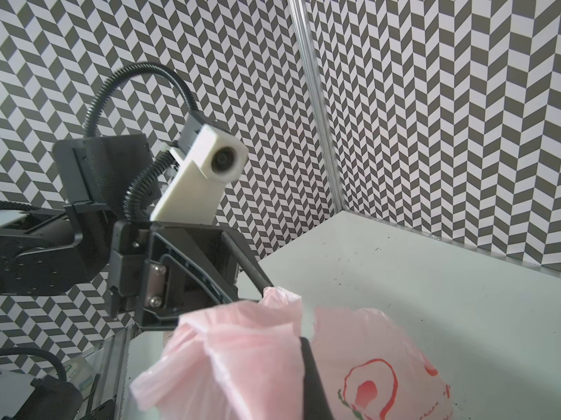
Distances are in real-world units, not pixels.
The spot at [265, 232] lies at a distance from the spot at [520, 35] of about 65.3cm.
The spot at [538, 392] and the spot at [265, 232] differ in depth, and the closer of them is the spot at [538, 392].
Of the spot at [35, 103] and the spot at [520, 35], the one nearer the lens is the spot at [520, 35].
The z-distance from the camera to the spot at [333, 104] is 69.7cm.
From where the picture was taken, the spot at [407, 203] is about 61.2cm away.
